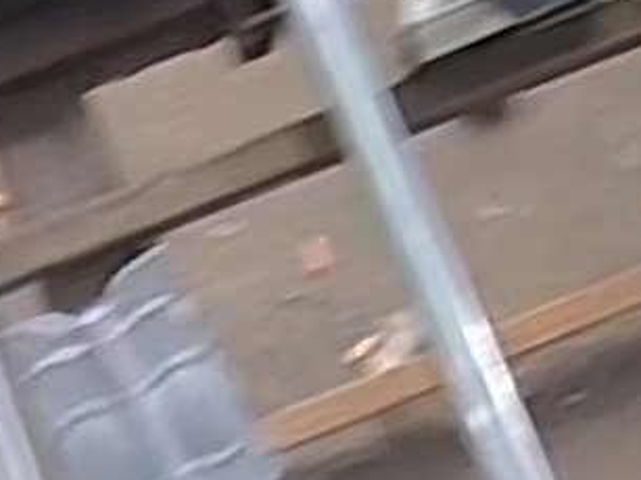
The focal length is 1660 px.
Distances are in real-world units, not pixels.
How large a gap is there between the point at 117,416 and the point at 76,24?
0.539ft

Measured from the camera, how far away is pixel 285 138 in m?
0.69

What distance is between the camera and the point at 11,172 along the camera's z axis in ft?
2.32

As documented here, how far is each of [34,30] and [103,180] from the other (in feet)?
0.23

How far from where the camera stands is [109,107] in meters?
0.76

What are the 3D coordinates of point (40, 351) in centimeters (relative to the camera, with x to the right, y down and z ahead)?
(-11.4, 4.5, 67.3)

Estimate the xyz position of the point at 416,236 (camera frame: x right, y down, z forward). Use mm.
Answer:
(37, -1, 655)

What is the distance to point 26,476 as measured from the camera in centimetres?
63.0

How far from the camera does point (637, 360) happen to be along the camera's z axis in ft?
4.98

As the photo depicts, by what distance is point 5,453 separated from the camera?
0.63 meters

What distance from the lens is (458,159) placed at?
1.62 m

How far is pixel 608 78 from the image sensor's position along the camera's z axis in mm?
1610

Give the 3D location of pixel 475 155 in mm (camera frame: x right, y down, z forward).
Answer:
(149, -82, 1621)

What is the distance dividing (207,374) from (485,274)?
3.003 ft

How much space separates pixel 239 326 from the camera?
5.119 feet
